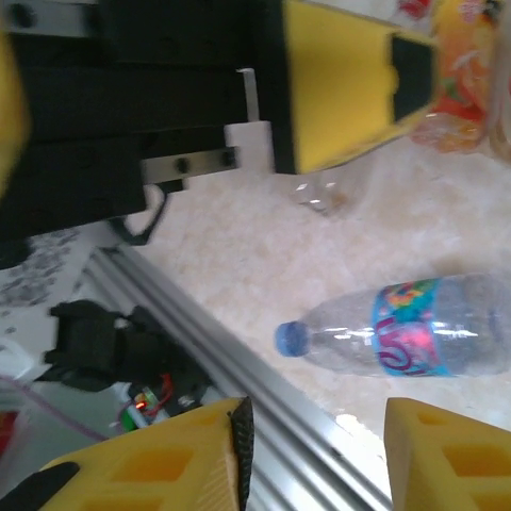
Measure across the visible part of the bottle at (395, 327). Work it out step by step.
Real span ≈ 6.3 cm
Opposite edges: (395, 285), (395, 375)
Span in pixels = 375 - 285 = 90 px
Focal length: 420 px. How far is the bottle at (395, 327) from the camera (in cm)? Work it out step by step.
Depth = focal length × real span / span in pixels = 420 × 6.3 / 90 = 29.4 cm
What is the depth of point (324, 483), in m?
0.360
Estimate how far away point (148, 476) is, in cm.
6.9
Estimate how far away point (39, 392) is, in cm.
68.3
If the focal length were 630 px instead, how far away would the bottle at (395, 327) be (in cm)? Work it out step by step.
Depth = focal length × real span / span in pixels = 630 × 6.3 / 90 = 44.1 cm
